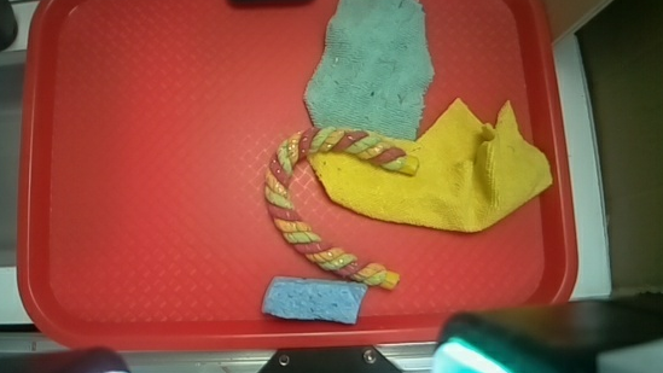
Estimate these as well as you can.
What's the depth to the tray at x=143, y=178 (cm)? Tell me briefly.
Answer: The tray at x=143, y=178 appears at a camera distance of 28.9 cm.
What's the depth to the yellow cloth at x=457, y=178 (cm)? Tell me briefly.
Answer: The yellow cloth at x=457, y=178 appears at a camera distance of 27.8 cm.
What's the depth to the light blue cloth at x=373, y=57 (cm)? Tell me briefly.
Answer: The light blue cloth at x=373, y=57 appears at a camera distance of 29.5 cm.
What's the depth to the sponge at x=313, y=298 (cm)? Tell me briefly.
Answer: The sponge at x=313, y=298 appears at a camera distance of 26.4 cm.
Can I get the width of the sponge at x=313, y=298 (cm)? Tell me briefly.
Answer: From the image, the width of the sponge at x=313, y=298 is estimated at 2.7 cm.
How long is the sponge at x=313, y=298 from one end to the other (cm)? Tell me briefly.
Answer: The longest visible dimension of the sponge at x=313, y=298 is 6.4 cm.
